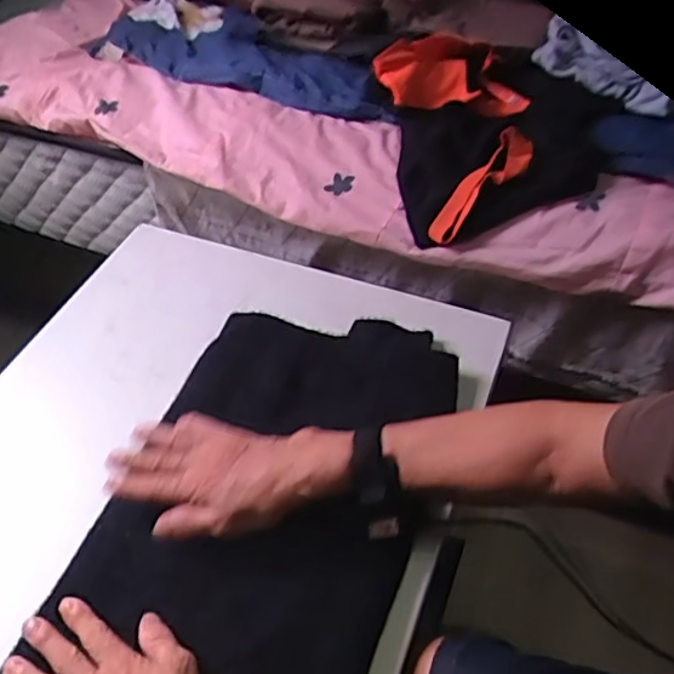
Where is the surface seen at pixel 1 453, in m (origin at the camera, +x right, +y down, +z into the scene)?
(-0.330, 0.115, 0.668)

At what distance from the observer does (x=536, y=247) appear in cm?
72.1

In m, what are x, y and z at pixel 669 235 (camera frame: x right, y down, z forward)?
(0.331, -0.101, 0.676)

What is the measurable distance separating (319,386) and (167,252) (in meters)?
0.285

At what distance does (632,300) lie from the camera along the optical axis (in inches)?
27.86

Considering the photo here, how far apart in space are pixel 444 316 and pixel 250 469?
316 millimetres

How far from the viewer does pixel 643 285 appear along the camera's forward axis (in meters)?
0.698

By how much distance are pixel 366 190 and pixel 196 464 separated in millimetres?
380

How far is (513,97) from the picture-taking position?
32.51 inches

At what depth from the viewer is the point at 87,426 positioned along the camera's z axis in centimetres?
69.3

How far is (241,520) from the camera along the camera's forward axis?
21.01 inches

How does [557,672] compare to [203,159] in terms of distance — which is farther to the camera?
[203,159]

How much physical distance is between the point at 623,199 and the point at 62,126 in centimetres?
67.5

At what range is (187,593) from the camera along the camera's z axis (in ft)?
1.815

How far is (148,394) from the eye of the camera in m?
0.718

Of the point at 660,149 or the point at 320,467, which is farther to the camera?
the point at 660,149

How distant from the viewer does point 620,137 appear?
0.775m

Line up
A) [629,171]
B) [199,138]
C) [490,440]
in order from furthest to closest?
[199,138], [629,171], [490,440]

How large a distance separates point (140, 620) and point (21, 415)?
271mm

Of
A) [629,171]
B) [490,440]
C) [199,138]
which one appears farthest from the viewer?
[199,138]

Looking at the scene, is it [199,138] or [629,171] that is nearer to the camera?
[629,171]

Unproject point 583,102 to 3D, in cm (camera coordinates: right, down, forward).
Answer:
(30.1, -28.6, 82.7)

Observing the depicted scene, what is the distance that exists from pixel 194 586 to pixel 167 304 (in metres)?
0.343
